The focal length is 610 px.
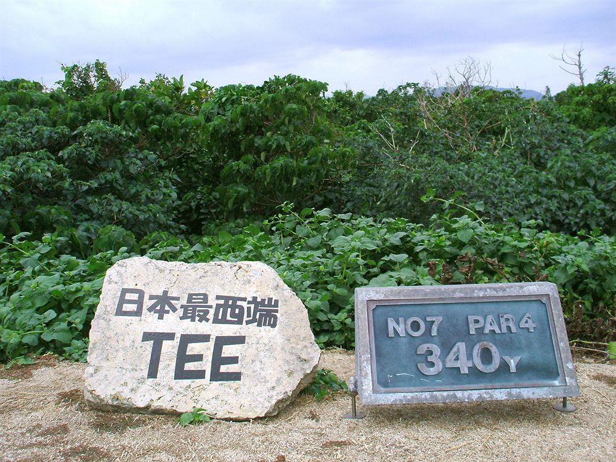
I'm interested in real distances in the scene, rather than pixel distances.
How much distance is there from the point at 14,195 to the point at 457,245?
3.81 metres

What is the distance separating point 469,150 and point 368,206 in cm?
194

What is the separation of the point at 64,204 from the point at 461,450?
4.52 m

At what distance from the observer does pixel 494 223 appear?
18.4 ft

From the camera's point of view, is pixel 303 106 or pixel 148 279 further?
pixel 303 106

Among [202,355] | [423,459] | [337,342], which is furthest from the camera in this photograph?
[337,342]

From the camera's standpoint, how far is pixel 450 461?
7.91ft

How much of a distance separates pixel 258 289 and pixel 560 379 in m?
1.52

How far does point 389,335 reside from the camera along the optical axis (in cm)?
280

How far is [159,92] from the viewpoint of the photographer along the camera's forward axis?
749 centimetres

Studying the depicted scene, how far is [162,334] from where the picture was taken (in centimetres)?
302

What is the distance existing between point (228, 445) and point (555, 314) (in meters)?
1.62

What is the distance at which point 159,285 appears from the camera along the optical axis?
321 cm

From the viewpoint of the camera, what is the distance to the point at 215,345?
2996 millimetres

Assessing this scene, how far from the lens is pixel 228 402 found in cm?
283

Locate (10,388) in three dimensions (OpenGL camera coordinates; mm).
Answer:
(-1584, -839, -3248)

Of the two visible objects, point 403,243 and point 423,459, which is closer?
point 423,459

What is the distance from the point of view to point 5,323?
3838 mm

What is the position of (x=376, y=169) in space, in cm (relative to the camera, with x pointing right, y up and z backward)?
(77, 69, -683)

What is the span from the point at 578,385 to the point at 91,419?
228 cm

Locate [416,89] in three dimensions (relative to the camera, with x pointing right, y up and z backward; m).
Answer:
(1.63, 2.12, -9.15)

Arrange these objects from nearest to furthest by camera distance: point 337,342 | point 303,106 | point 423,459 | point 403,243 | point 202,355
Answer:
1. point 423,459
2. point 202,355
3. point 337,342
4. point 403,243
5. point 303,106

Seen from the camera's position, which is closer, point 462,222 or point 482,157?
point 462,222
